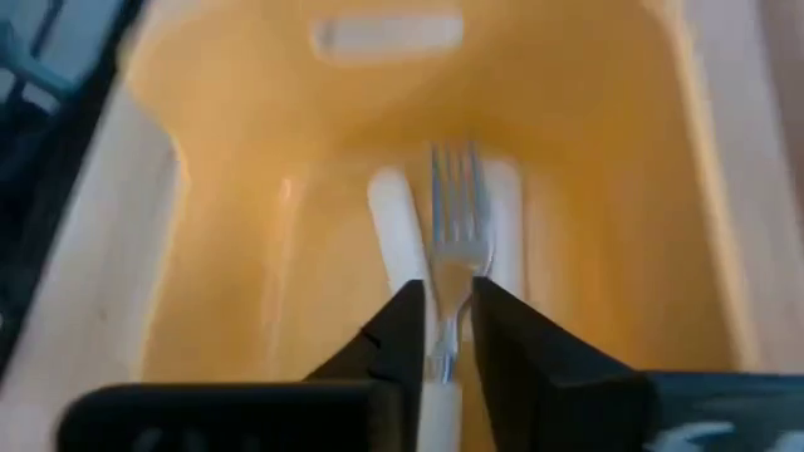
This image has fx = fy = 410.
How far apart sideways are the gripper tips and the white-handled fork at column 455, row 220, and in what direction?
0.5cm to the right
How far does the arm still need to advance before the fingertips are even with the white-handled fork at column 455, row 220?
3.9cm
